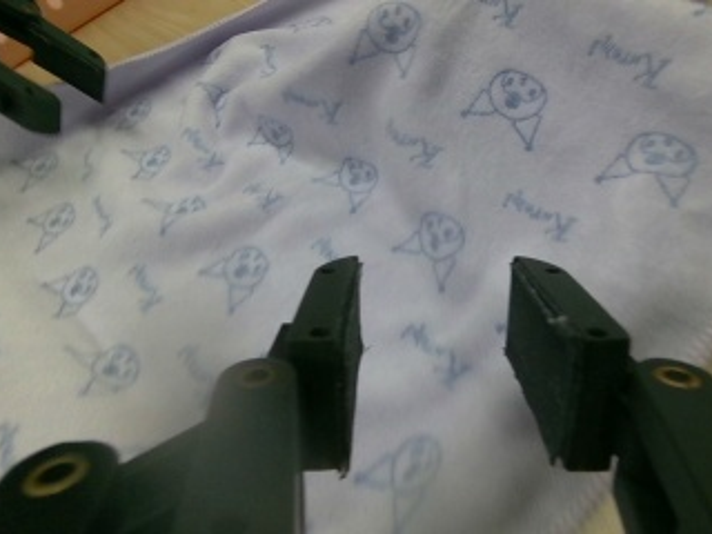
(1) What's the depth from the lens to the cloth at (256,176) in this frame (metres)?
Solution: 0.224 metres
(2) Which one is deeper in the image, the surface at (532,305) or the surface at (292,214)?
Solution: The surface at (292,214)
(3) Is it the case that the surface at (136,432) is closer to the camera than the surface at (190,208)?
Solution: Yep
